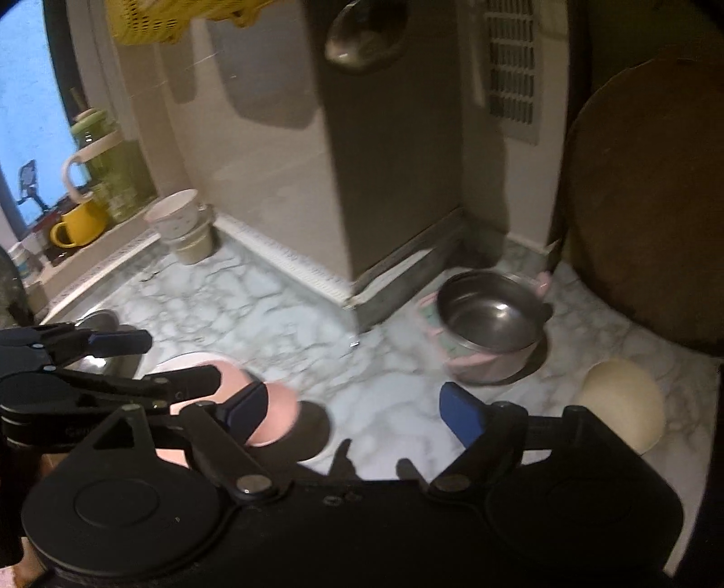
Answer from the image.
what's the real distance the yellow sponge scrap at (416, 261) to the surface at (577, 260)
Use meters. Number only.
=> not visible
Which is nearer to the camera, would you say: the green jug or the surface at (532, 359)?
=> surface at (532, 359)
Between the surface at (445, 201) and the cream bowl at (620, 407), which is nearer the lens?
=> cream bowl at (620, 407)
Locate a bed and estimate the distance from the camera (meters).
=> not in this picture
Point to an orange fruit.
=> not in this picture
